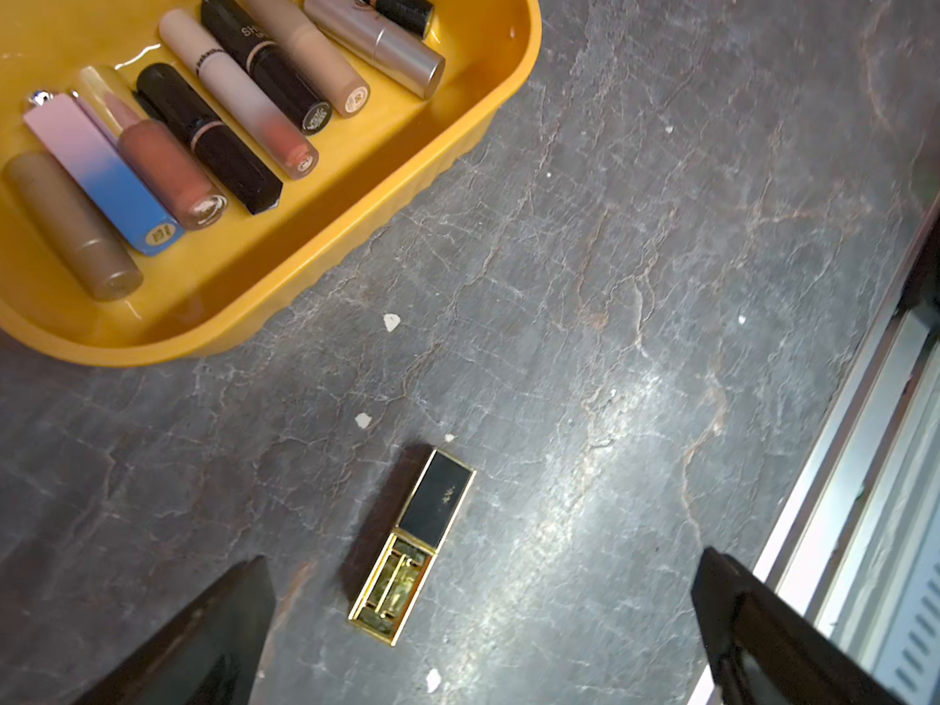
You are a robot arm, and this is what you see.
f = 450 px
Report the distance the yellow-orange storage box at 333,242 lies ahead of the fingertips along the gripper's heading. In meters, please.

The yellow-orange storage box at 333,242 lies ahead of the gripper tips, along the gripper axis, by 0.101 m.

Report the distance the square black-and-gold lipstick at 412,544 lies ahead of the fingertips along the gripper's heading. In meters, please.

The square black-and-gold lipstick at 412,544 lies ahead of the gripper tips, along the gripper axis, by 0.073 m.

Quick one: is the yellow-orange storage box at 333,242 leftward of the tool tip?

Yes

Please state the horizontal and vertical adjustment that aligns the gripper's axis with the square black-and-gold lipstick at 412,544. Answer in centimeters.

In the end effector's frame, pointing the fingers straight at the square black-and-gold lipstick at 412,544 calls for a shift of 3.1 cm left and 8.0 cm down.

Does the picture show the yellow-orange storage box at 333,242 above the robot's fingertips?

Yes.

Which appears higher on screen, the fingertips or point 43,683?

The fingertips are higher in the picture.

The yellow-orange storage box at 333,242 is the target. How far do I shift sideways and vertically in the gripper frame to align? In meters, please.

The alignment correction needed for the yellow-orange storage box at 333,242 in the tool frame is 0.056 m left and 0.039 m up.

